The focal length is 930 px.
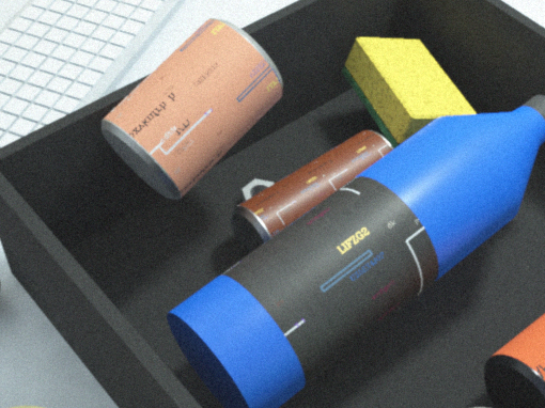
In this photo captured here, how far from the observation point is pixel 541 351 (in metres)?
0.573

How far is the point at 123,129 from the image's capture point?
599mm

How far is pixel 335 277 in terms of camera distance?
0.560 metres

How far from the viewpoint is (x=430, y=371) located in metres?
0.638

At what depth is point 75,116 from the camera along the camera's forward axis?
633mm

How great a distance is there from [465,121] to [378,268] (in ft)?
0.413

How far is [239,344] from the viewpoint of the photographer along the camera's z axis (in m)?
0.537

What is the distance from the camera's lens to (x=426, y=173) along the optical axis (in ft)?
1.957

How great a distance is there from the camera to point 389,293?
57.7 centimetres

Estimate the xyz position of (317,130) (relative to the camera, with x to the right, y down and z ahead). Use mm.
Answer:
(39, -62, 793)

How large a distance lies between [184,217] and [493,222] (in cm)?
24.4

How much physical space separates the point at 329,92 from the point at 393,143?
0.121m

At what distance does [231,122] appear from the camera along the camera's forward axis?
619 millimetres

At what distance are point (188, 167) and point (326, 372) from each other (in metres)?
0.170

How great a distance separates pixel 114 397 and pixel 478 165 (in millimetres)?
284

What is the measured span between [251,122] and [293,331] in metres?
0.161

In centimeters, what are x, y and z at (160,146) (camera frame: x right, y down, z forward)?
(-7.2, -3.7, 59.8)

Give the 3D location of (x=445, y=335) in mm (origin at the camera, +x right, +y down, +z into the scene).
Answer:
(123, 94, 657)
